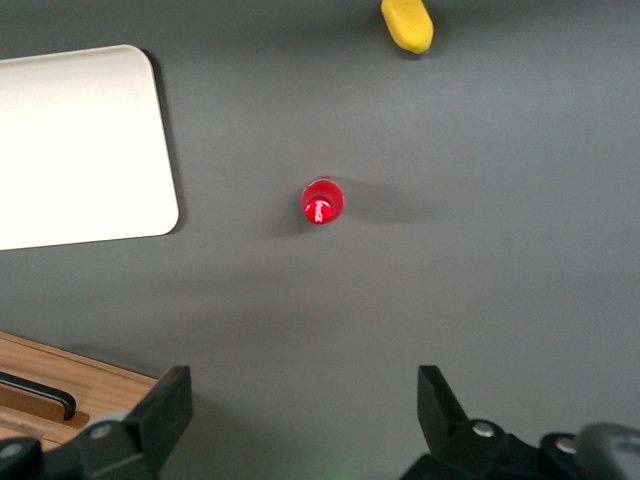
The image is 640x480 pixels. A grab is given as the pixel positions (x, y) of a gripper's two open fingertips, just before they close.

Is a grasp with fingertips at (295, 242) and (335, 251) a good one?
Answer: No

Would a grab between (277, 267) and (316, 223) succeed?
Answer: No

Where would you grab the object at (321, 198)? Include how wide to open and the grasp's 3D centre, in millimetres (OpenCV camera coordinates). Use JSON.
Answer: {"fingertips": [[299, 190], [344, 213]], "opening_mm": 54, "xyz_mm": [-2, -41, 409]}

